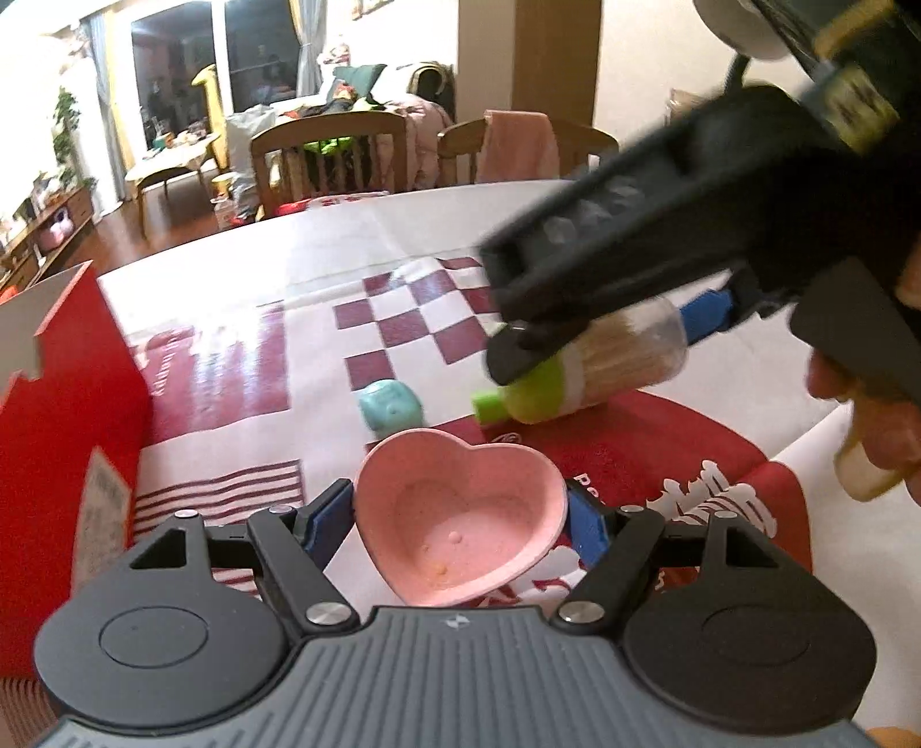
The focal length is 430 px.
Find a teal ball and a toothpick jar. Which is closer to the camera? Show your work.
Teal ball: at (387, 405), depth ≈ 21.9 cm
Toothpick jar: at (598, 368), depth ≈ 15.4 cm
Depths: 15.4 < 21.9
Answer: toothpick jar
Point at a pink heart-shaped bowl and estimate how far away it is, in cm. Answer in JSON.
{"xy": [460, 518], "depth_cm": 14.9}
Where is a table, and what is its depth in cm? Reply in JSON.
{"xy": [345, 242], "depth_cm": 41.0}
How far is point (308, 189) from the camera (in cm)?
154.6
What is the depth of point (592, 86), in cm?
187.7
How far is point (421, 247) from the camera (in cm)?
39.7
